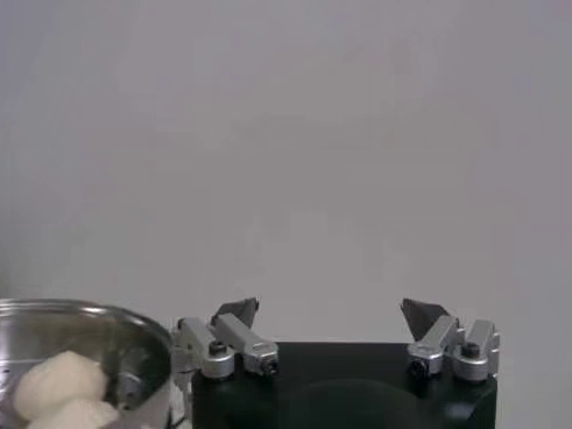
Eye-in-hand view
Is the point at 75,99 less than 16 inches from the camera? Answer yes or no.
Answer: no
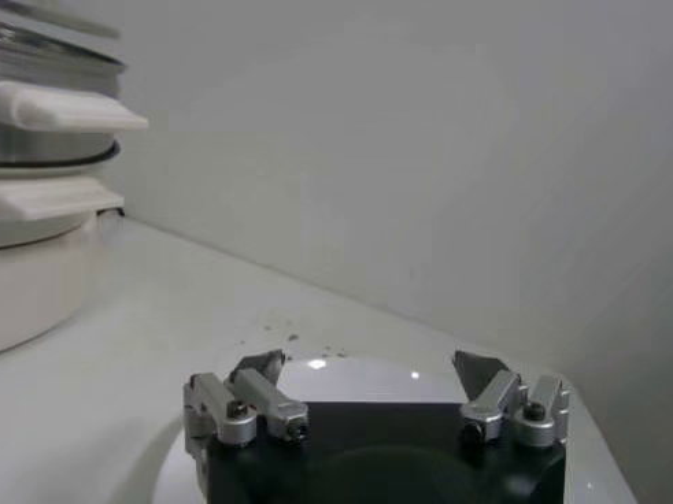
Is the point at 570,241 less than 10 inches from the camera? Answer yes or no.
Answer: no
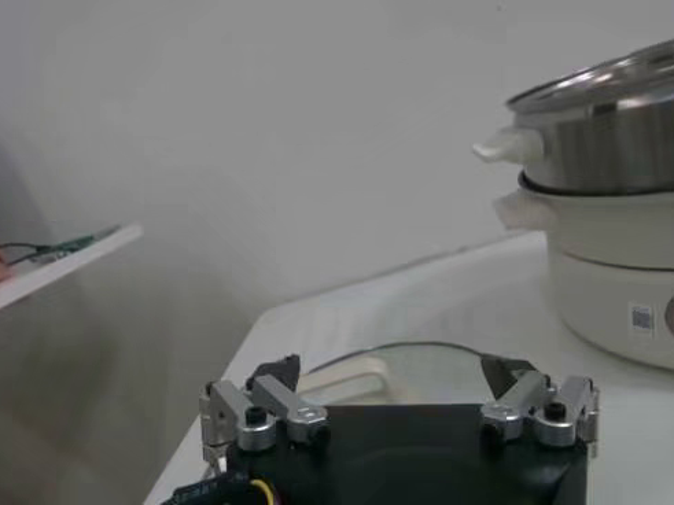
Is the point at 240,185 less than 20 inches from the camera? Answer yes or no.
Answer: no
